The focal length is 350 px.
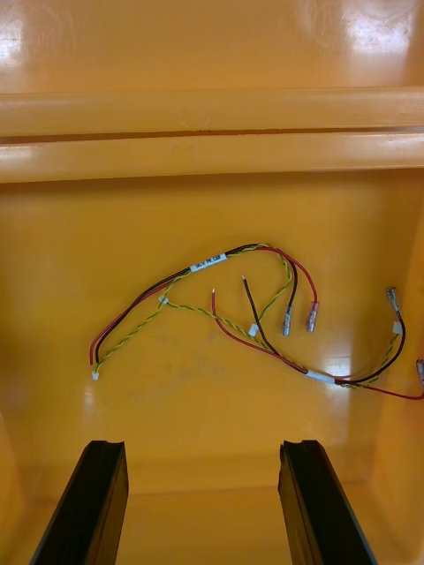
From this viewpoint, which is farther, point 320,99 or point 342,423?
point 342,423

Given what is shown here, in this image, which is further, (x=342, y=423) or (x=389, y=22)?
(x=342, y=423)

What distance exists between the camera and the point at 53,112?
0.443 ft

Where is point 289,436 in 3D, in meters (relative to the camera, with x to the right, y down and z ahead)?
(0.069, 0.127, 0.284)

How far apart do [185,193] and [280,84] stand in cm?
8.0

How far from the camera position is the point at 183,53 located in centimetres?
18.3

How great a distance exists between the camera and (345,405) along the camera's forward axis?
27.5cm

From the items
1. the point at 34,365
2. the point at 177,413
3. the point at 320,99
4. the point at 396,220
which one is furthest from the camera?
the point at 177,413

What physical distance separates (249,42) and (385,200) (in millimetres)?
123

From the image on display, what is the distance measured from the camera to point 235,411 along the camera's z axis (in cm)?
27.1

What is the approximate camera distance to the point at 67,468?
0.935ft

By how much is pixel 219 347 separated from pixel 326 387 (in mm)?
92

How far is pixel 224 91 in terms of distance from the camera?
5.42 inches

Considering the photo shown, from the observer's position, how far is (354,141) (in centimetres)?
14.4

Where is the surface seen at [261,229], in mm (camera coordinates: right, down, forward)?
(36, -33, 220)

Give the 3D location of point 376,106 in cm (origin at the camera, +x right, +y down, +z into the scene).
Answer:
(7.0, -7.2, 14.0)

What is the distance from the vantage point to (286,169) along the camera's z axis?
0.147 m

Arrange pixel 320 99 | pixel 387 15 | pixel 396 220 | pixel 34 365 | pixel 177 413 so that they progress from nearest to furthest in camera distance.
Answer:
pixel 320 99
pixel 387 15
pixel 396 220
pixel 34 365
pixel 177 413

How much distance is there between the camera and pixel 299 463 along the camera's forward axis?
0.316ft

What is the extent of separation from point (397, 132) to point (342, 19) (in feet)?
0.277

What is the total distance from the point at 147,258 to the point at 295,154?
114 millimetres

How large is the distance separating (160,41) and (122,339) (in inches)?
7.11

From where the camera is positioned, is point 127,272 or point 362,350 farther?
point 362,350
